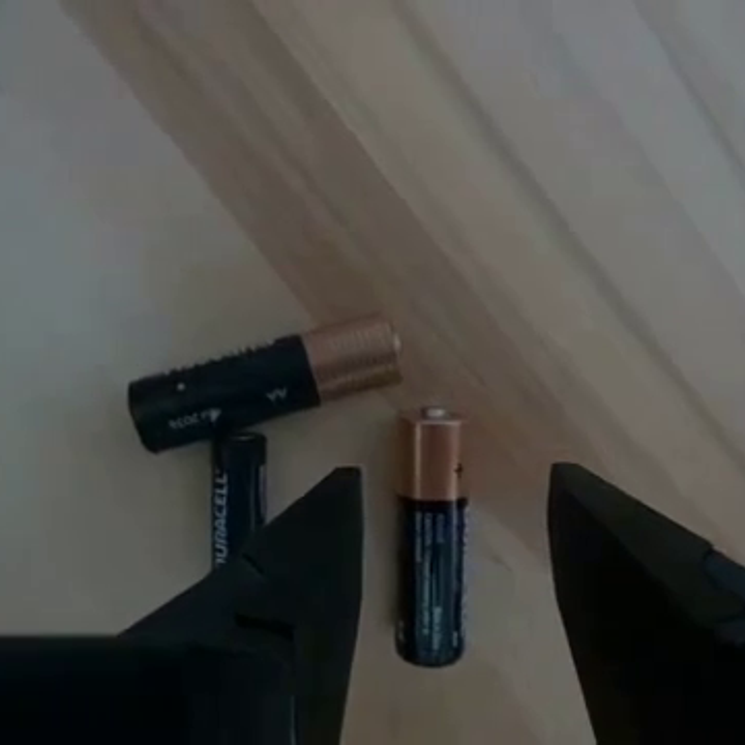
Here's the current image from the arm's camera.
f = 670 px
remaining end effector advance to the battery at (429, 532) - 1.1 centimeters.
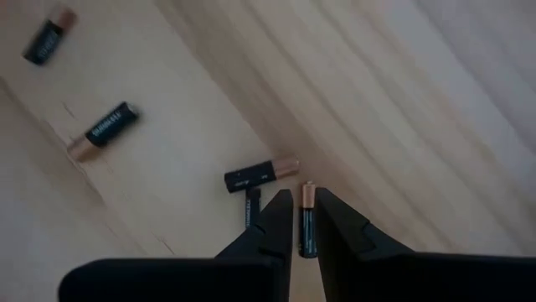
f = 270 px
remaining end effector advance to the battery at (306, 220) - 5.4 centimeters.
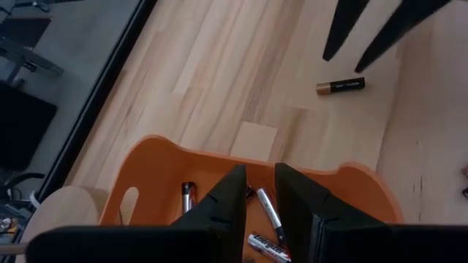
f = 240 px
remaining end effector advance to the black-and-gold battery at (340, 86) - 13.0 centimeters.
